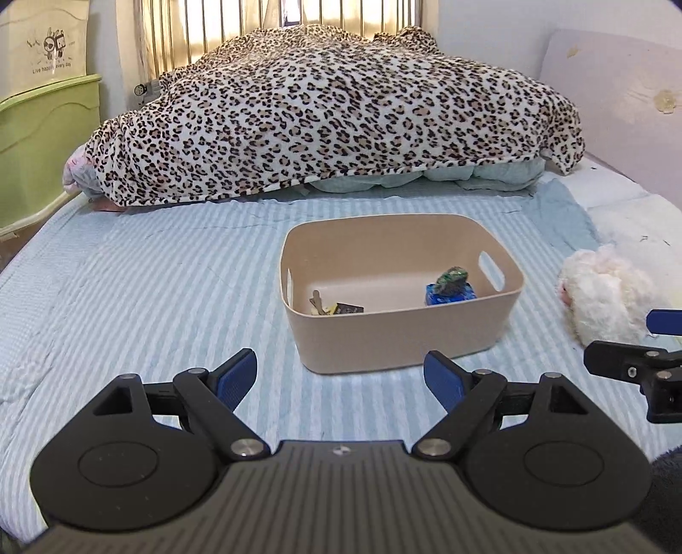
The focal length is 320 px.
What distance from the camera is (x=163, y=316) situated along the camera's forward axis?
442 mm

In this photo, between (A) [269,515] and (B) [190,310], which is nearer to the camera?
(A) [269,515]

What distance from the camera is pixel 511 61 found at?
1.058 meters

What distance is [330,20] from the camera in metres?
1.426

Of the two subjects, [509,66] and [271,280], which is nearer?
[271,280]

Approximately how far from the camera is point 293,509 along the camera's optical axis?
0.140 feet

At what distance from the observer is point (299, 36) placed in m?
1.073

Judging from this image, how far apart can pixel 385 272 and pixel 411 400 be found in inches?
9.06

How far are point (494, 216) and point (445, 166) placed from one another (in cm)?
17.0

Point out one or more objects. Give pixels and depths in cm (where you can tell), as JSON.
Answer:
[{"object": "blue packet", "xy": [447, 294], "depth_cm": 40.1}, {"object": "white fluffy toy", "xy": [605, 294], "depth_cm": 32.7}, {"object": "small dark packet", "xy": [347, 309]}, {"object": "pale headboard", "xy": [618, 93]}, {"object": "leopard-print blanket", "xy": [332, 115], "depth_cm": 64.2}, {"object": "beige plastic bin", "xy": [396, 336], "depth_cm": 33.5}]

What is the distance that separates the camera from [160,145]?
26.28 inches

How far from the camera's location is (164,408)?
0.084 meters

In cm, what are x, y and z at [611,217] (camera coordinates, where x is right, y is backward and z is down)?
(67.8, -57.9, -15.2)

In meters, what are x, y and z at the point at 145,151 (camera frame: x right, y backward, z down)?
(-0.510, -0.663, -0.327)

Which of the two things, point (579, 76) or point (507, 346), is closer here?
point (507, 346)

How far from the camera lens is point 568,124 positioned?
650 mm

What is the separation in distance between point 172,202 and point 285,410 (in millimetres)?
654

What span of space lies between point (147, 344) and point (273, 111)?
1.794 feet
